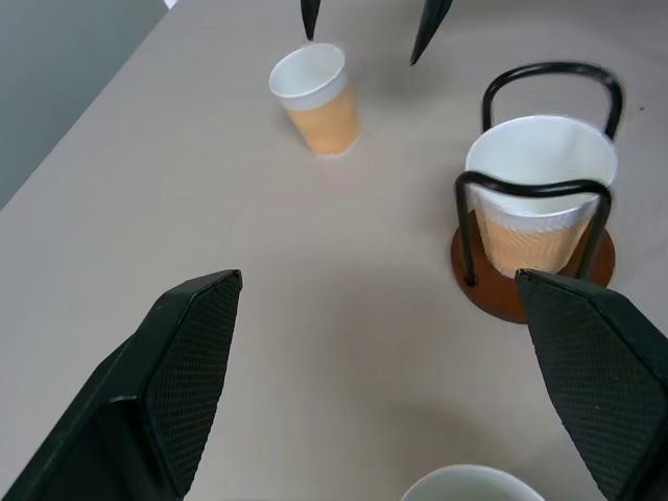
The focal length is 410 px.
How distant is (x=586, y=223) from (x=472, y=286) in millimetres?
88

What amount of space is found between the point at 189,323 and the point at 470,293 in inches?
9.39

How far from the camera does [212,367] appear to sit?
0.083 metres

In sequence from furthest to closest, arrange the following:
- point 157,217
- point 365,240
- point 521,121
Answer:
1. point 157,217
2. point 365,240
3. point 521,121

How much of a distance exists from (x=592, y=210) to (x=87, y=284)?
1.503ft

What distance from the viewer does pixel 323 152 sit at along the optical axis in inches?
16.10

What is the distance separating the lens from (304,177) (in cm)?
40.6

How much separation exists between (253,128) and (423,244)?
263mm

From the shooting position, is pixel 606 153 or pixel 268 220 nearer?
pixel 606 153

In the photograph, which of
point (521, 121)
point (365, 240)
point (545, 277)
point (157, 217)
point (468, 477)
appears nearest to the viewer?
point (545, 277)

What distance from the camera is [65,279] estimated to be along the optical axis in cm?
45.1

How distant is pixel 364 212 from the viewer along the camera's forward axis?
14.13 inches

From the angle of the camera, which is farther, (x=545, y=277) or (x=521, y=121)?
(x=521, y=121)

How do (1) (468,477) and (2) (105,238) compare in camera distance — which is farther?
(2) (105,238)

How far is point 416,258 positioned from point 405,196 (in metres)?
0.063

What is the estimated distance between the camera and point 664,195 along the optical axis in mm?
279

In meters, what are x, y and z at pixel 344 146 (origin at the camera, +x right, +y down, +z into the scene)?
(0.011, -0.103, 0.402)

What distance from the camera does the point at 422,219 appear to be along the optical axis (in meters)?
0.335

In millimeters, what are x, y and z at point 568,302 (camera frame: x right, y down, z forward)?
(47, 10, 82)

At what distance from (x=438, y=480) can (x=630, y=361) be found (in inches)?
5.23

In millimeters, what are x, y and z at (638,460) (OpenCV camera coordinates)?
(48, 33, 63)

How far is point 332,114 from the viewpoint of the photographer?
36.4 centimetres

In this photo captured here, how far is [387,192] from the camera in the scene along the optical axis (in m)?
0.361
